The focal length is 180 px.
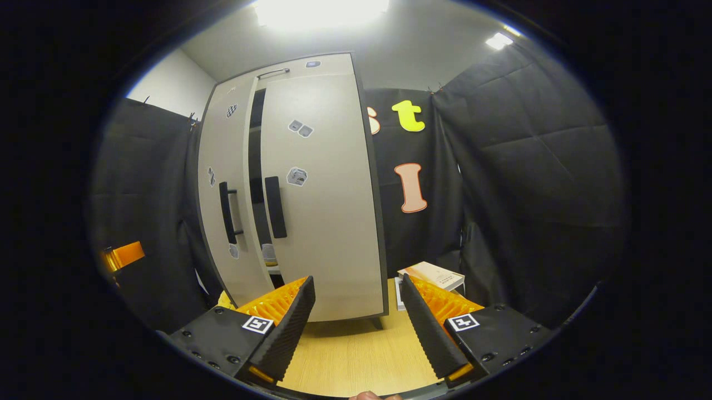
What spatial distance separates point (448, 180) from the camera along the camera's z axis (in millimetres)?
956

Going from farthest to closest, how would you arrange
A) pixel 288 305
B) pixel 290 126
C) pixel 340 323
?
pixel 340 323 > pixel 290 126 > pixel 288 305

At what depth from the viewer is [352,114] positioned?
0.371 meters

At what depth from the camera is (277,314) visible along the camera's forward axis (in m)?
0.078

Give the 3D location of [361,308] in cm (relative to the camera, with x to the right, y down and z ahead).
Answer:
(1.5, 32.6, 40.7)

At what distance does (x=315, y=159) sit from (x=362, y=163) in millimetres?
105

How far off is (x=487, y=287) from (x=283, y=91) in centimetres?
123.7

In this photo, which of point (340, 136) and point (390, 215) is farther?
point (390, 215)

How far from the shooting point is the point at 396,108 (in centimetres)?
98.0

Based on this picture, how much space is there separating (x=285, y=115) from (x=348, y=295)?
1.681ft

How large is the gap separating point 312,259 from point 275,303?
0.281 meters

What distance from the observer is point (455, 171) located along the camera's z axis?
3.061 feet

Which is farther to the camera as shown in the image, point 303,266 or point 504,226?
point 504,226

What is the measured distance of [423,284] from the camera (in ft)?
0.385

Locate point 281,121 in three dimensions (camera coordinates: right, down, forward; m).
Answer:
(-0.164, -0.205, 0.324)

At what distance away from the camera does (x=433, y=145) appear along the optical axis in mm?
991

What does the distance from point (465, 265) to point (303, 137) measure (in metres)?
1.073

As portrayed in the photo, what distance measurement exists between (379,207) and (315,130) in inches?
9.66

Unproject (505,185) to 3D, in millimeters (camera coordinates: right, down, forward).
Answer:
(676, -94, 588)

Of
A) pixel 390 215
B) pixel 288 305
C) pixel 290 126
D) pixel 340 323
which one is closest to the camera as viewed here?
pixel 288 305

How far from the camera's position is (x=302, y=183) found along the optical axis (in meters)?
0.349

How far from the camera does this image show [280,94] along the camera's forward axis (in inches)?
12.39

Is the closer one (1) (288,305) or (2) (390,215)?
(1) (288,305)
